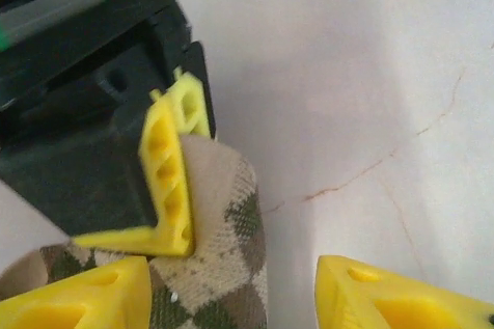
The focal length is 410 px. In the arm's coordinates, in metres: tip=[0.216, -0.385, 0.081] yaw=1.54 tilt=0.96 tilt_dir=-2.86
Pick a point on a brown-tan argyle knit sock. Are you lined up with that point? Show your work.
Brown-tan argyle knit sock: at (208, 326)
Spot straight below the gripper: (307, 292)
Error right in the image ~ -0.021 m
Error up in the image ~ -0.011 m
Image right, in the arm's axes = (cos(yaw), sin(yaw)) = (cos(1.54), sin(1.54)) = (0.031, 1.000)
Image up, in the arm's axes = (-sin(yaw), cos(yaw)) = (-1.000, 0.031)
Move = error right * image right + error up * image up = -0.021 * (0.031, 1.000) + (-0.011) * (-1.000, 0.031) = (0.010, -0.021) m
Target = tip + move = (0.216, -0.385) + (0.010, -0.021) = (0.226, -0.406) m
Length of the move = sqrt(0.010**2 + (-0.021)**2) = 0.023 m
Lined up (within 0.02 m)? 0.023 >= 0.02, so no
